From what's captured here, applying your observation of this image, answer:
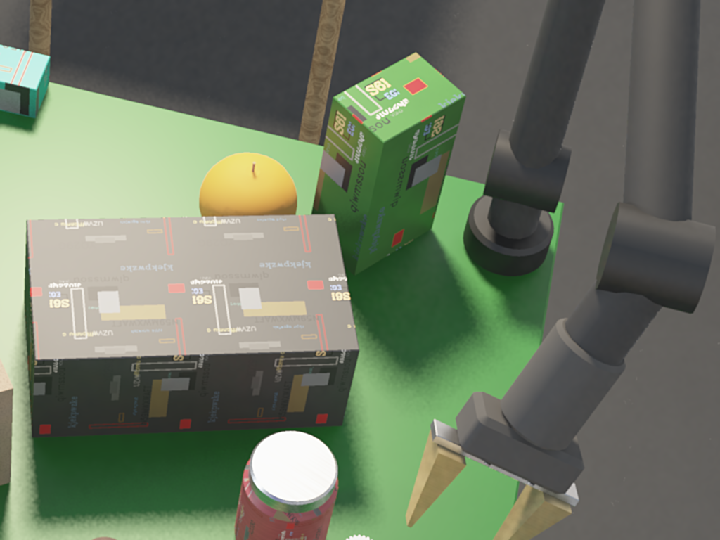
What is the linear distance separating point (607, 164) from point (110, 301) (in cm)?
138.6

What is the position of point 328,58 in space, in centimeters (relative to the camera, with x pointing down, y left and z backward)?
(-27.1, 4.0, -264.0)

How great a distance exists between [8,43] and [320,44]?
47.0 cm

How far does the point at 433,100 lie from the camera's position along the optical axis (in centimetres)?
165.1

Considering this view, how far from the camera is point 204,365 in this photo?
60.89 inches

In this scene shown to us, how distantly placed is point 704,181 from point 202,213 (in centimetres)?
127.7

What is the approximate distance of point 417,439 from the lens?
5.374 ft

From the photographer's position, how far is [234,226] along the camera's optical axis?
162.2cm

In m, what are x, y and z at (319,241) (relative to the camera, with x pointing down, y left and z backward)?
(-0.023, 0.032, -1.624)

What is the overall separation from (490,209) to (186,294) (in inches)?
12.11

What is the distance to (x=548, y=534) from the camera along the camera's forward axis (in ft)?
7.94

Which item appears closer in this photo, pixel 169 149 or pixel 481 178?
pixel 169 149

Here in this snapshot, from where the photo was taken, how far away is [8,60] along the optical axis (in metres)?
1.79

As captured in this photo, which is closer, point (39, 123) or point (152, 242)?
point (152, 242)

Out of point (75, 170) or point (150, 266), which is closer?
point (150, 266)

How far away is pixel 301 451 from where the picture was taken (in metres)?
1.50

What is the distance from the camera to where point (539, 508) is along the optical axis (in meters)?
1.36
